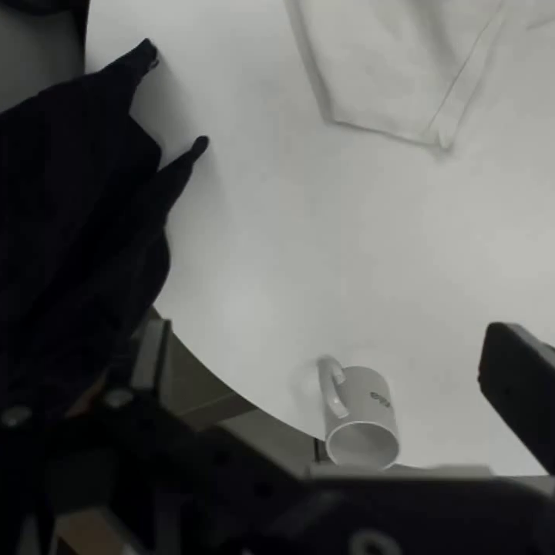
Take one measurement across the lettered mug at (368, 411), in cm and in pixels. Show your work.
Physical size: about 7.6 cm
Edges: (324, 415), (393, 409)
Size in the image = sqrt((393 - 324)^2 + (415 - 409)^2) = 69 px
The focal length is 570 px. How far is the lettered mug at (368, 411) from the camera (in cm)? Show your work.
Depth = focal length * physical size / size in the image = 570 * 7.6 / 69 = 62.8 cm
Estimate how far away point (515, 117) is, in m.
0.524
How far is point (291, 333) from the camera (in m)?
0.677
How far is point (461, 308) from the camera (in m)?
0.626
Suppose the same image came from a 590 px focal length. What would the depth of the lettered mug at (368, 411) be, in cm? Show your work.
Depth = focal length * physical size / size in the image = 590 * 7.6 / 69 = 65.0 cm
